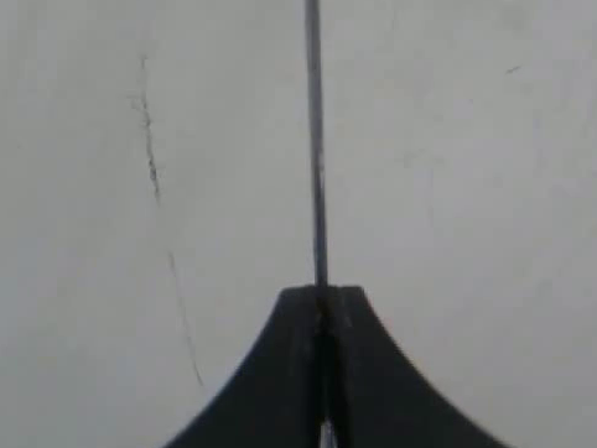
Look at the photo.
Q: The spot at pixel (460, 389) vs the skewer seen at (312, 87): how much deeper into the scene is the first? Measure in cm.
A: 4.3 centimetres
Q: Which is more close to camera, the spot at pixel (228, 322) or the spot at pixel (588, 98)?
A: the spot at pixel (588, 98)
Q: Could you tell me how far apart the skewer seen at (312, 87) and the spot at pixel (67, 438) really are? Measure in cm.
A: 26.4 centimetres
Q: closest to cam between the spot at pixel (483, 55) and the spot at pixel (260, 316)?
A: the spot at pixel (483, 55)
